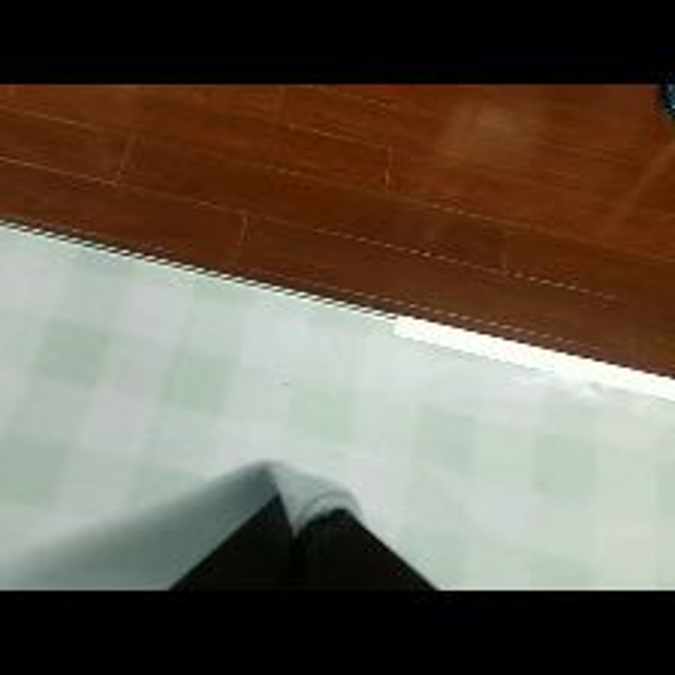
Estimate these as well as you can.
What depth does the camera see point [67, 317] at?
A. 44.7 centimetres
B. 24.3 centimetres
A.

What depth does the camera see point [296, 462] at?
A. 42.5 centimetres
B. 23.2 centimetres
A.

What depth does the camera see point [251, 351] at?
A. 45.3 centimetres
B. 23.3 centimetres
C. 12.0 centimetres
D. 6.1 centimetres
A.

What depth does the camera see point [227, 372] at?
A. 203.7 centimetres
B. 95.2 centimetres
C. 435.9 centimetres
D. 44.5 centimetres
D.

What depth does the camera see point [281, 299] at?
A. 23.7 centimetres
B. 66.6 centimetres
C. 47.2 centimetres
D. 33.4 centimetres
C.

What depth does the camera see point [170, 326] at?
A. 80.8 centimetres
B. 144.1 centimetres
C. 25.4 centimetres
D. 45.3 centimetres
D.

